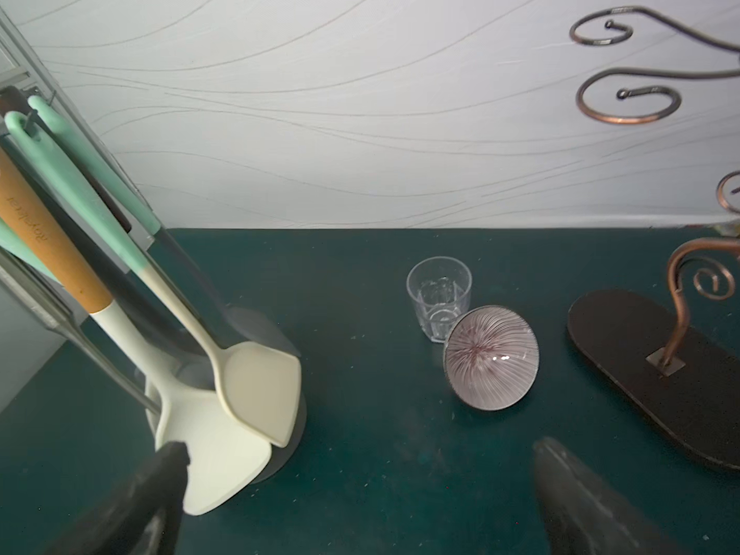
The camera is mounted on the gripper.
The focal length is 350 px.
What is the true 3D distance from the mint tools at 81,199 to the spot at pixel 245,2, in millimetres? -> About 423 millimetres apart.
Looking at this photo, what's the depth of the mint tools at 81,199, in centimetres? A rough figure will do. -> Its depth is about 22 centimetres.
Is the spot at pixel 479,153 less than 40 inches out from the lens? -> Yes
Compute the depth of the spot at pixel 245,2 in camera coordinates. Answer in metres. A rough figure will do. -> The depth is 0.49 metres.
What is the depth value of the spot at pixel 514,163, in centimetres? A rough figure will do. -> Depth: 56 centimetres.
